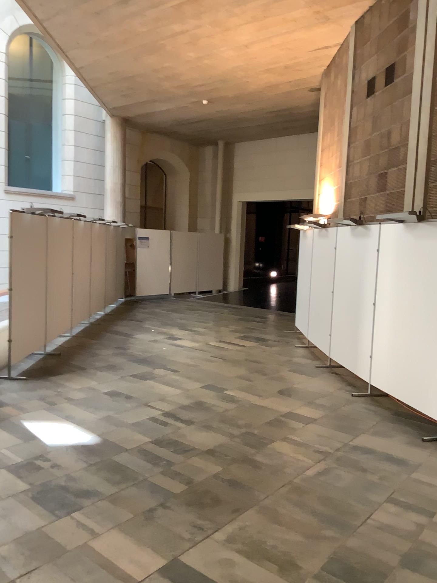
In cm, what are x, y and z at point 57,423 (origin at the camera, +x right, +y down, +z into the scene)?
(-141, 121, 428)

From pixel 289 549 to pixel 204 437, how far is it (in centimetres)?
152

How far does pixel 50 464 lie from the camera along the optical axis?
354 cm

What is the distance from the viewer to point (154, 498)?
3.14 meters

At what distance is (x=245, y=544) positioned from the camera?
107 inches

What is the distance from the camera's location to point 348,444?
4.11 m

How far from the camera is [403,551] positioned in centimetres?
271

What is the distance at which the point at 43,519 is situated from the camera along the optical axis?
2.87 meters

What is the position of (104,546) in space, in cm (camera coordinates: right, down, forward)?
(-61, 142, 265)

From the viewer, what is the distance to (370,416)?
188 inches

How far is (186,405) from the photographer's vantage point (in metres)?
4.85

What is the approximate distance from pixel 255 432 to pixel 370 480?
43.2 inches

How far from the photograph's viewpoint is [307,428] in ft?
14.5

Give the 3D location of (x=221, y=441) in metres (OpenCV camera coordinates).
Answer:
(0.03, 1.30, 4.05)
